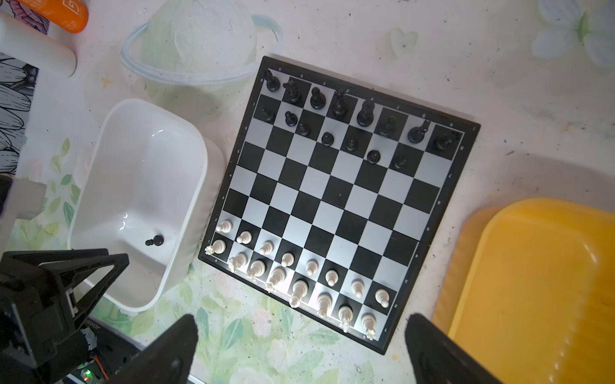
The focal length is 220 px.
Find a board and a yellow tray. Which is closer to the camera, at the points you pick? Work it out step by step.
Board: pixel (338, 210), depth ≈ 27.8 cm
Yellow tray: pixel (526, 306), depth ≈ 25.2 cm
Compare the depths: 25.2 < 27.8
Closer: yellow tray
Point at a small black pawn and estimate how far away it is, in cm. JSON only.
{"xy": [291, 117], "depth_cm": 27.2}
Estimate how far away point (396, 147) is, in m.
0.263
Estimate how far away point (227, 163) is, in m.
0.322
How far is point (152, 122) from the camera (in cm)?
32.3
